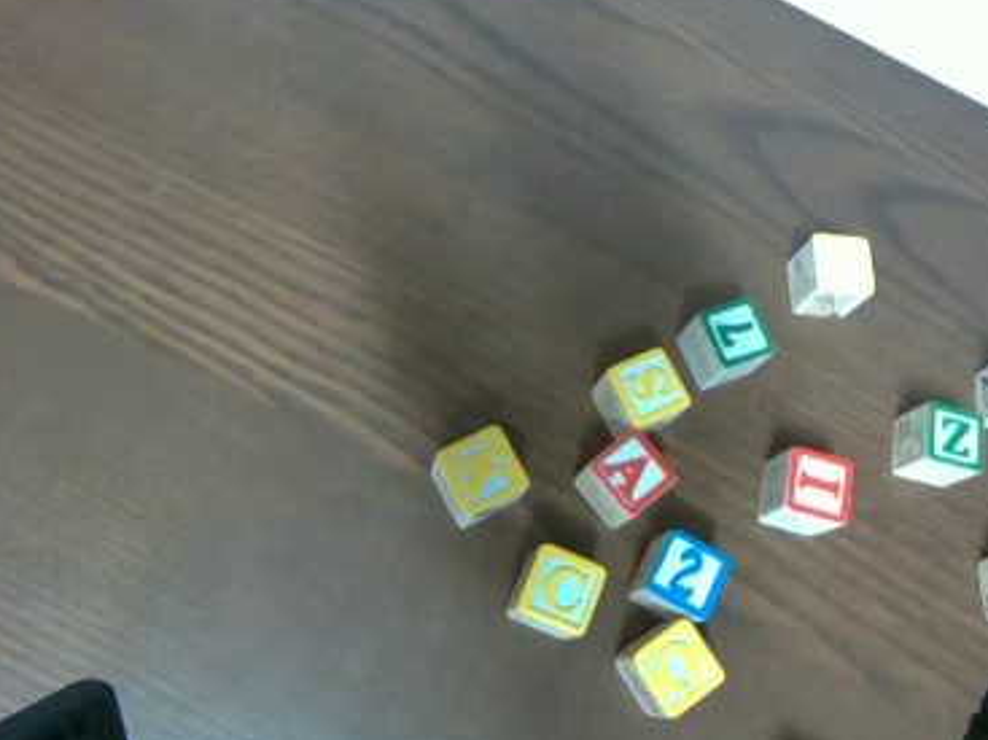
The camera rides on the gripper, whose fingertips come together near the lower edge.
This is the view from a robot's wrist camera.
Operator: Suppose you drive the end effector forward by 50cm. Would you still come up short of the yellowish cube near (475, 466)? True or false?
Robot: false
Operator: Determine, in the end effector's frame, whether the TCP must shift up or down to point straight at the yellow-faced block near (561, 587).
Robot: down
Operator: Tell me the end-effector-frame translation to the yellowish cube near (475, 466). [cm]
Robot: 2.6cm to the left, then 10.4cm down, then 24.8cm forward
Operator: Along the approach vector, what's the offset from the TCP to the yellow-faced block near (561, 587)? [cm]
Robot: 21.9cm
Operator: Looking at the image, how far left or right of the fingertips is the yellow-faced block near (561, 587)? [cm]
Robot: 0.9cm to the right
